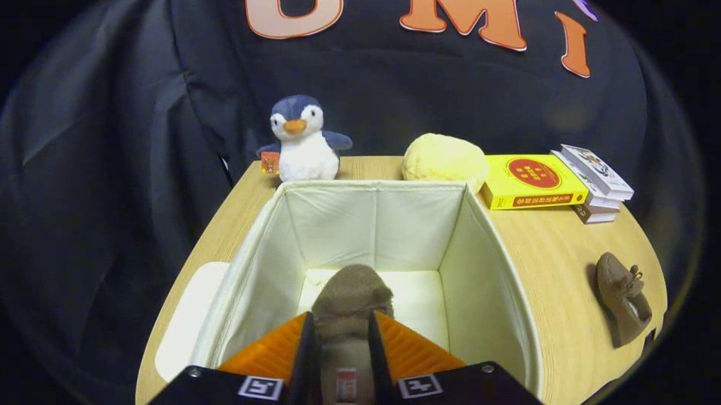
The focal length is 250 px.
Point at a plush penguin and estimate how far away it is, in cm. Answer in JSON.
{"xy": [304, 141], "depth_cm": 43.7}
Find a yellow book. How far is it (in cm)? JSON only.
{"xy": [532, 181], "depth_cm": 42.3}
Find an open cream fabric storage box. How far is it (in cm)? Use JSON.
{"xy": [494, 266], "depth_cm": 16.6}
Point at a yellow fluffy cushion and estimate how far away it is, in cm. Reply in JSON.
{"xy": [444, 160], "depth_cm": 39.8}
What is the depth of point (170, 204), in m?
0.637
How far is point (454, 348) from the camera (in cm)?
21.6
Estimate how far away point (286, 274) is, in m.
0.257
